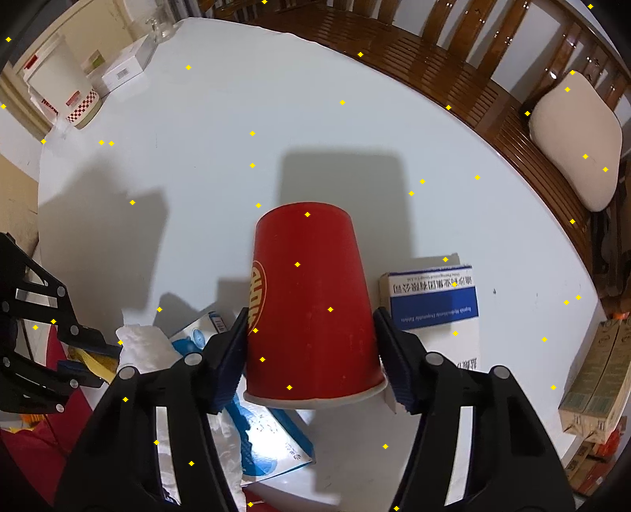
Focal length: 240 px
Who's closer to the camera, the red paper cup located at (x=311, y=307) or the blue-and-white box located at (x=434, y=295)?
the red paper cup
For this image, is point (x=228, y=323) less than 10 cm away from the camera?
no
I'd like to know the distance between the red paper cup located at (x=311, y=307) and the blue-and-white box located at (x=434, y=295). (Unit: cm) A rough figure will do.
8 cm
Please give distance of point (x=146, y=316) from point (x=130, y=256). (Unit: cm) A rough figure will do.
5 cm
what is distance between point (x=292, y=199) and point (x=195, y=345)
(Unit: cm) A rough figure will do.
11 cm
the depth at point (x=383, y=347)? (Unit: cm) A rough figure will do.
9 cm
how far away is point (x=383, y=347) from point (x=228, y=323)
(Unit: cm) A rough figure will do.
10 cm
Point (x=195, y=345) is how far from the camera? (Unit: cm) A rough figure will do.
12 cm
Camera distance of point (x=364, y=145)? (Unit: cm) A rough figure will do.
17 cm
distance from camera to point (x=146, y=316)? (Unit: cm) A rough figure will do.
14 cm
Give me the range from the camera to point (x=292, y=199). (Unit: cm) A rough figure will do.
16 cm
